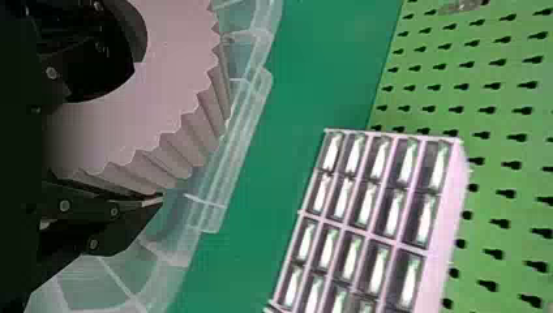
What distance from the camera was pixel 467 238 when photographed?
469 mm

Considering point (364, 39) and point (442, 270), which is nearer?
point (442, 270)

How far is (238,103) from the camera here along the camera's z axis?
207 mm

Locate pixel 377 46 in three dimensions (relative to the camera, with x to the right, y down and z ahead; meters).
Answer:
(0.231, -0.261, 0.649)

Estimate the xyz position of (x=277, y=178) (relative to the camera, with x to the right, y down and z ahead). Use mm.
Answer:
(-1, 31, 460)

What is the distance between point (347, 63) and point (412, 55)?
0.194 metres

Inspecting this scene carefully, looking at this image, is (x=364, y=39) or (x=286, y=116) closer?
(x=286, y=116)

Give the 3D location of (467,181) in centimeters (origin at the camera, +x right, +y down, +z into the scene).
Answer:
(33.1, 4.0, 48.7)

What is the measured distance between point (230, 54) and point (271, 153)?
0.745 ft

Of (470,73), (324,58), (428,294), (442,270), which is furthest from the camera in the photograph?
(470,73)

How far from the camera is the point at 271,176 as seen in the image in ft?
1.482

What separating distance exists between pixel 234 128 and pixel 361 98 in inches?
19.24

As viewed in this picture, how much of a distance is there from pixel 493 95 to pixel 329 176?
0.345m

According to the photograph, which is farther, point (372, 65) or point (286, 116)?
point (372, 65)

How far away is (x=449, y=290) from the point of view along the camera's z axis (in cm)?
46.1

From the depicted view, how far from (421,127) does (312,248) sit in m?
0.341

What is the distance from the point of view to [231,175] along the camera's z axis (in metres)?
0.211

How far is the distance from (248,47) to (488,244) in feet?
1.592

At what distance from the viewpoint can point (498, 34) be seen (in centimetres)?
54.6

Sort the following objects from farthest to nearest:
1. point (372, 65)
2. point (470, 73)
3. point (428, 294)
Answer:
point (372, 65) > point (470, 73) > point (428, 294)

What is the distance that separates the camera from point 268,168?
1.453 ft

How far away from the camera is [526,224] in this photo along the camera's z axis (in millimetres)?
430

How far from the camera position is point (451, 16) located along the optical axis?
61.9 cm
